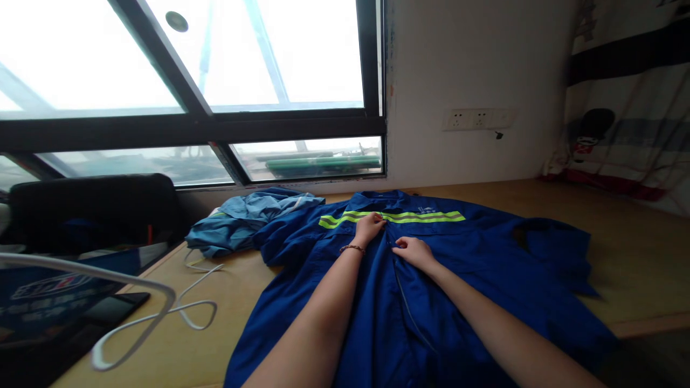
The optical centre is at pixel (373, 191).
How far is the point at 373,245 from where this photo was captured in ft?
1.31

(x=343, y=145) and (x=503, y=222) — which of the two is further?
(x=343, y=145)

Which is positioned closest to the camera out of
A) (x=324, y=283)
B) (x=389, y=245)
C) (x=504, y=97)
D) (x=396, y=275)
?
(x=324, y=283)

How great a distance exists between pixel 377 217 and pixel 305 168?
1.367 feet

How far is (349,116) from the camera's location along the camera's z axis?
1.901 feet

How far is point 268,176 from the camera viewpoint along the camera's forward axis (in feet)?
2.83

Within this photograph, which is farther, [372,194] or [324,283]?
[372,194]

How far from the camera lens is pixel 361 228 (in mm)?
424

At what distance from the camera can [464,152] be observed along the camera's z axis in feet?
2.23

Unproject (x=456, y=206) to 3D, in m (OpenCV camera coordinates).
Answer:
(0.281, 0.068, 0.572)

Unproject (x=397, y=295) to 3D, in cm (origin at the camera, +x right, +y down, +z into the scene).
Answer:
(3.9, 23.1, 28.2)

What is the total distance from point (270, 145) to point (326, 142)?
1.426 ft

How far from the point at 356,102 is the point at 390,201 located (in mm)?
475

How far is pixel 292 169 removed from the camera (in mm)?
693

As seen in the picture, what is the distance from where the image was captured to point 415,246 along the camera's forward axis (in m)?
0.35

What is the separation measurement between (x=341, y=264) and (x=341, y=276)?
0.03 meters

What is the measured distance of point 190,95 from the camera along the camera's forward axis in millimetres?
471

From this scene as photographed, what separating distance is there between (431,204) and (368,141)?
2.527 feet

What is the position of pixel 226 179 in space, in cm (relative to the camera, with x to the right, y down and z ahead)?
(-63.3, -6.7, 72.1)

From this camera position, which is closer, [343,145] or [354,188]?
[354,188]

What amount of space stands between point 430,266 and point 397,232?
156 millimetres

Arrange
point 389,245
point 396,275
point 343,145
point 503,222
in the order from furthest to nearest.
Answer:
1. point 343,145
2. point 503,222
3. point 389,245
4. point 396,275

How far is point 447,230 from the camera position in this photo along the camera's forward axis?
1.511 feet
